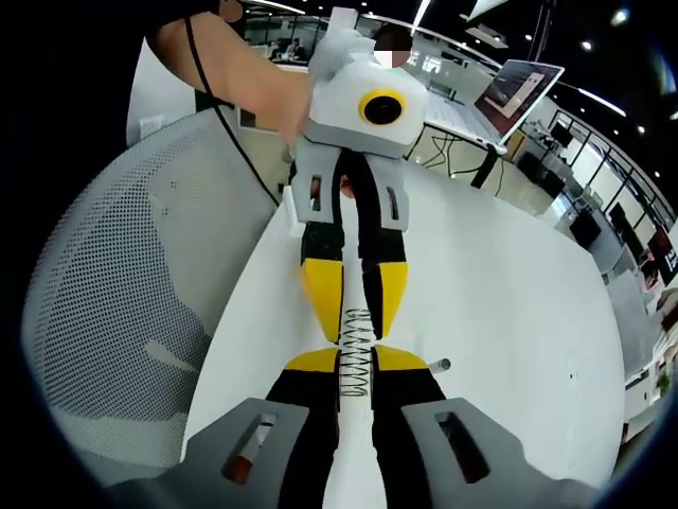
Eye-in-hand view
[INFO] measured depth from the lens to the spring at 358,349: 4.6 inches
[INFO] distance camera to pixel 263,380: 7.0 inches
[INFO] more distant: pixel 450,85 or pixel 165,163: Pixel 450,85
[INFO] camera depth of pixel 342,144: 5.5 inches
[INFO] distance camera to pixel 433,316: 10.1 inches
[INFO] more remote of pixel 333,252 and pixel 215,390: Pixel 215,390
